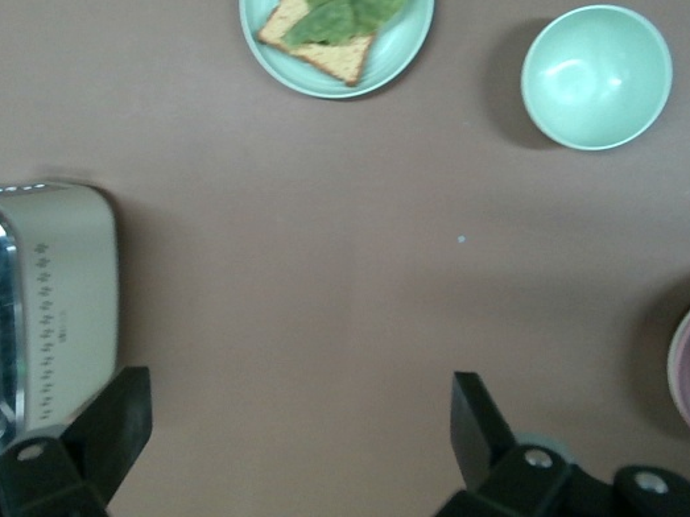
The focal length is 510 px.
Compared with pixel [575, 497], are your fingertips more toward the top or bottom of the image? Top
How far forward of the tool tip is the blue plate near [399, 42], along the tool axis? 39.2 centimetres
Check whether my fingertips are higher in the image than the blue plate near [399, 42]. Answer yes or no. No
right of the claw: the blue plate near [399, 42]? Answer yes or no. Yes
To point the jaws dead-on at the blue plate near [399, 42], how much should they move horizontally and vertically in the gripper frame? 7.8 centimetres to the right, 20.0 centimetres up
